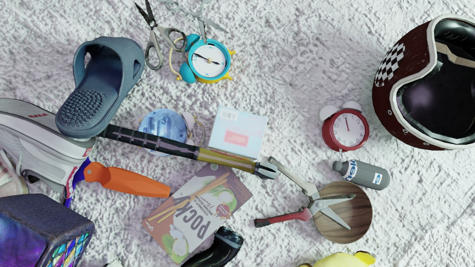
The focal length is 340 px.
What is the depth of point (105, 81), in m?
0.531
